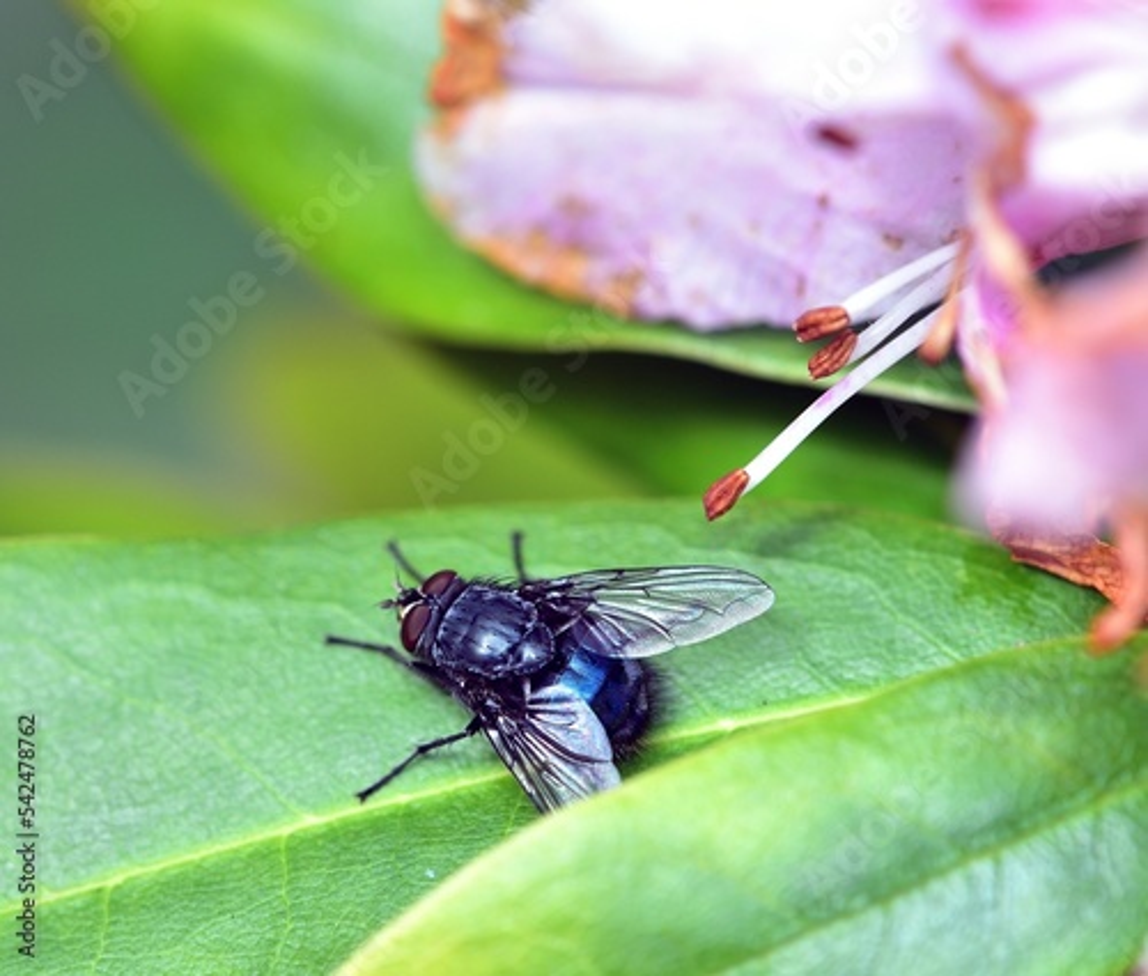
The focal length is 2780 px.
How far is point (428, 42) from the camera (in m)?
0.13
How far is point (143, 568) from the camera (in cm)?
11.2
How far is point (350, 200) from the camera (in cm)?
13.1
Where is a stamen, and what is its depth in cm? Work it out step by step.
Pixel: (811, 419)
Endpoints: (706, 510), (935, 313)
Span in the image = √((935 - 706)² + (510 - 313)²) = 302 px
True span ≈ 1.1 cm
Distance = focal length · true span / span in the image = 2780 · 1.1 / 302 = 10.1 cm
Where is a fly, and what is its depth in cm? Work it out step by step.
Pixel: (556, 657)
Endpoints: (327, 639), (772, 602)
Span in the image = √((772 - 327)² + (639 - 602)²) = 447 px
True span ≈ 1.8 cm
Distance = focal length · true span / span in the image = 2780 · 1.8 / 447 = 11.2 cm
